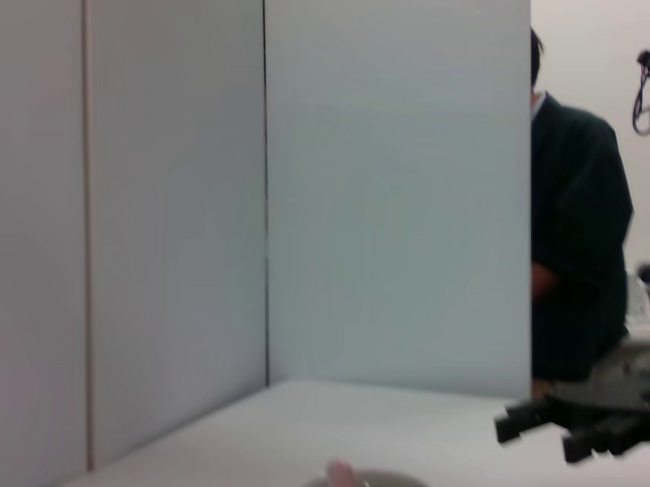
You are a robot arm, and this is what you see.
What's the distance to the spot at pixel (538, 366) from the camera position?
Options: 52 centimeters | 90 centimeters | 157 centimeters | 271 centimeters
=> 157 centimeters
What's the distance to the spot at pixel (642, 166) from the camera position?
Options: 207 centimeters | 99 centimeters
=> 207 centimeters
What's the distance to the spot at pixel (385, 196) from the camera position?
Options: 263 centimeters | 134 centimeters | 188 centimeters | 95 centimeters
=> 95 centimeters
What's the distance to the spot at pixel (596, 318) from the camera position?
Options: 287 centimeters | 153 centimeters | 44 centimeters | 82 centimeters
=> 153 centimeters
What's the distance to the spot at pixel (173, 97) from the camera position?
Options: 77 centimeters | 134 centimeters
=> 77 centimeters
What's the distance to the spot at pixel (459, 134) from the camera position?
Options: 45 centimeters | 91 centimeters
=> 91 centimeters
How far into the scene is the spot at pixel (608, 182), counting from the camera?
Options: 217 centimeters | 497 centimeters | 328 centimeters | 143 centimeters
=> 143 centimeters
